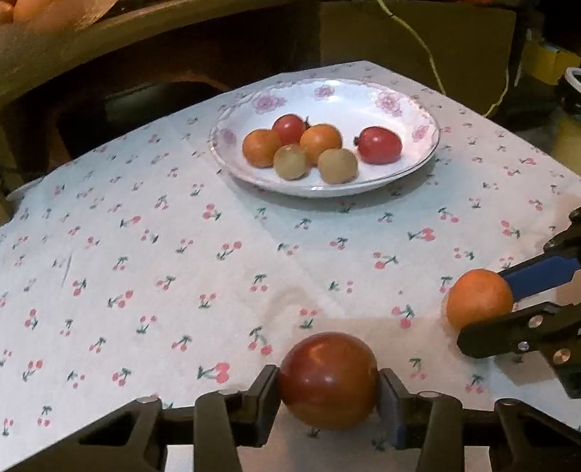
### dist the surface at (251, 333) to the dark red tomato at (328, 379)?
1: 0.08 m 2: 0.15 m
1

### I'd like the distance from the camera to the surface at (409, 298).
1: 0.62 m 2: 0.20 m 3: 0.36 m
2

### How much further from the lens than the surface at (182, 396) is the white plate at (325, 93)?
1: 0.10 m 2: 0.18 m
2

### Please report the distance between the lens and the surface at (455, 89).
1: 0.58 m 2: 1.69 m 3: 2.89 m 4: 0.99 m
1

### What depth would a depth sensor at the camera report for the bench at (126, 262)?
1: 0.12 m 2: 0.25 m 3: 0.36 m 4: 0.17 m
2

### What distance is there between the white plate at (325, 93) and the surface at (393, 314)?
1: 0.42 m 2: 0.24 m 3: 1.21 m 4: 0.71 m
2

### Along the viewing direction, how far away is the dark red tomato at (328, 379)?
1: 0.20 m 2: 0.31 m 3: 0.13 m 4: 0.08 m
3

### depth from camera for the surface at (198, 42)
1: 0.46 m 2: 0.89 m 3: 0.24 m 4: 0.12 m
1

